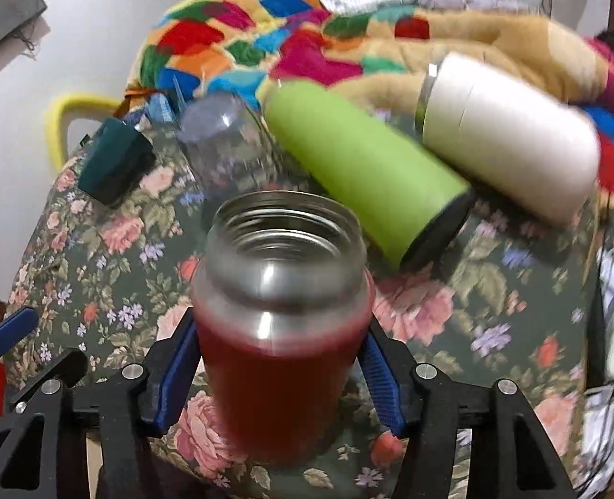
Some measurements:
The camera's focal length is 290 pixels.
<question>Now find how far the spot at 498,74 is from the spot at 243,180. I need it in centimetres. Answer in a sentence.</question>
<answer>The vector from the spot at 243,180 to the spot at 498,74 has a length of 20.6 centimetres.</answer>
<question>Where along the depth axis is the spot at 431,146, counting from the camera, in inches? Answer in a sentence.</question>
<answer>The spot at 431,146 appears at a camera distance of 7.7 inches.</answer>
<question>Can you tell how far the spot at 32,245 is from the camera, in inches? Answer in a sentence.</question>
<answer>The depth of the spot at 32,245 is 15.3 inches.</answer>
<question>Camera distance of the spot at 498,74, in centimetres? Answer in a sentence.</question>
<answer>The spot at 498,74 lies at roughly 14.5 centimetres from the camera.</answer>
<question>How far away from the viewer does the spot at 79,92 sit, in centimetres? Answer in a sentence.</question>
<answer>The spot at 79,92 has a depth from the camera of 92.2 centimetres.</answer>
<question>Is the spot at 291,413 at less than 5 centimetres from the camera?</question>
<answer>no</answer>
